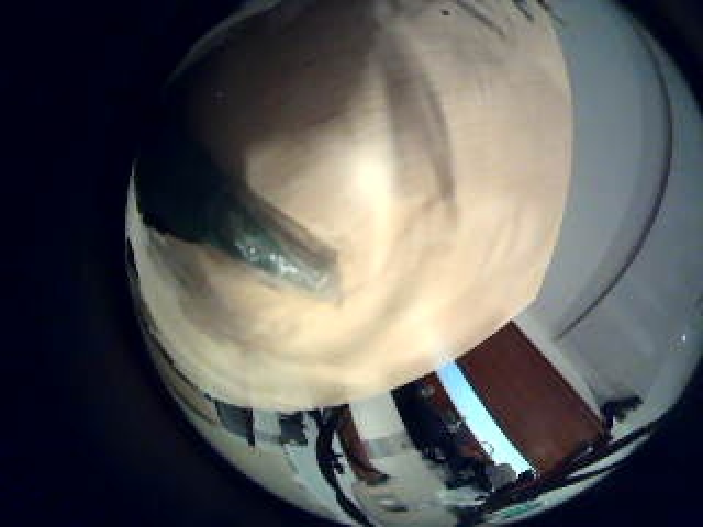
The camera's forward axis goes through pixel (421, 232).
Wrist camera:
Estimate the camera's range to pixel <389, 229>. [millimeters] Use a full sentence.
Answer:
The z-distance from the camera to pixel <389, 229> is 62 mm.
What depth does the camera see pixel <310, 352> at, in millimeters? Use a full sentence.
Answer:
Pixel <310, 352> is at a depth of 79 mm.
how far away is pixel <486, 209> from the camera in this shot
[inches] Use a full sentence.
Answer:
From the lens, pixel <486, 209> is about 3.1 in away.
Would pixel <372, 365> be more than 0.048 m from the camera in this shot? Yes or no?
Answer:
yes
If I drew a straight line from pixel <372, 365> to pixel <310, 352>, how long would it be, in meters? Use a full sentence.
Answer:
A string stretched from pixel <372, 365> to pixel <310, 352> would measure 0.062 m.
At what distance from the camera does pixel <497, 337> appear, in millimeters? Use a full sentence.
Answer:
Along the camera's viewing axis, pixel <497, 337> is 1150 mm out.
